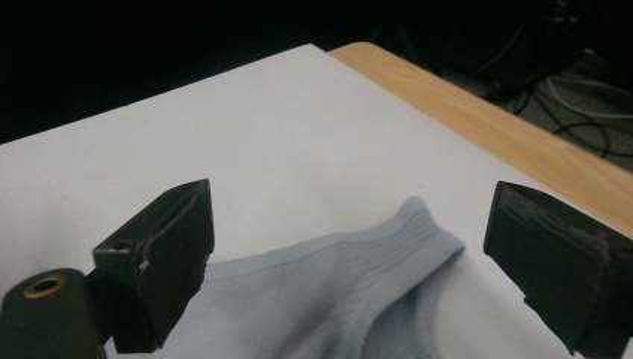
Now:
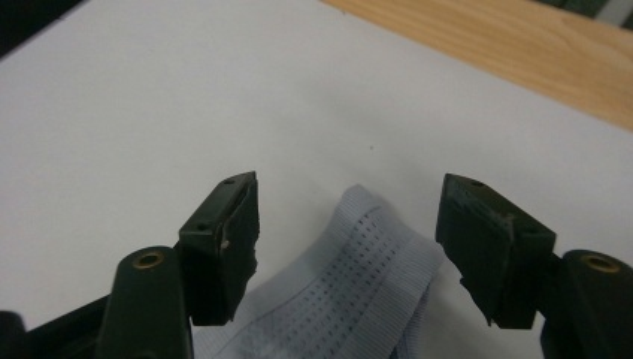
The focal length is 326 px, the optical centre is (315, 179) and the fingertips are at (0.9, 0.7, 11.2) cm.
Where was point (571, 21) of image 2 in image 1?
[572, 150]
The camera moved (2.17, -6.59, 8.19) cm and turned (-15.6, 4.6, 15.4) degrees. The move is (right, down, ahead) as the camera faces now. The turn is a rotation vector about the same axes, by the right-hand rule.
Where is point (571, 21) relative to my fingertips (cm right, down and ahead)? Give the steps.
Match in image 1: (572, 150)
Lens distortion: small
Without the rotation = (572, 150) rotated by (15.6, -4.6, -15.4) degrees = (524, -7)
Shift in x = 524 - 571 = -47 px
Pixels from centre = 524 - 315 = 209 px
Depth = (focal length * move right - pixels from centre * move ahead) / shift = (326 * 2.17 - 209 * 8.19) / (-47) = (707.42 - 1711.71) / (-47) = -1004.29 / (-47) = 21.4 cm
Right of the camera ≈ 17.0 cm
Down from the camera ≈ -10.4 cm
Offset = (right, down, depth) - fingertips = (17.0, -10.4, 21.4) - (0.9, 0.7, 11.2) = (16.1, -11.1, 10.2) cm
Between the fingers? no
